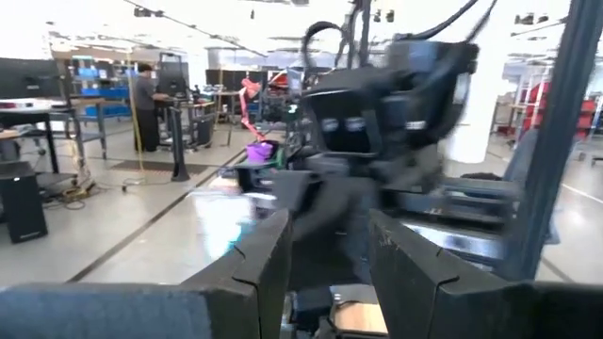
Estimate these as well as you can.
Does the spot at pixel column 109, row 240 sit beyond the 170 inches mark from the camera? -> no
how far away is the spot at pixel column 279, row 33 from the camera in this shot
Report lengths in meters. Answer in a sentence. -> The camera is separated from the spot at pixel column 279, row 33 by 5.273 meters.
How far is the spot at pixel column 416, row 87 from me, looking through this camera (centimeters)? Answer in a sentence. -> The estimated depth of the spot at pixel column 416, row 87 from the camera is 19.6 centimeters.
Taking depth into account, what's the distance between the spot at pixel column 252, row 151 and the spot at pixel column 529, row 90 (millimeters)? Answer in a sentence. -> distance from the spot at pixel column 252, row 151 to the spot at pixel column 529, row 90 is roughly 5357 millimeters
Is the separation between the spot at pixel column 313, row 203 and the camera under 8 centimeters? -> no
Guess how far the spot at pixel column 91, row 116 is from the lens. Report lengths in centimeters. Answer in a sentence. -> Measured from the camera, the spot at pixel column 91, row 116 is 526.2 centimeters away.
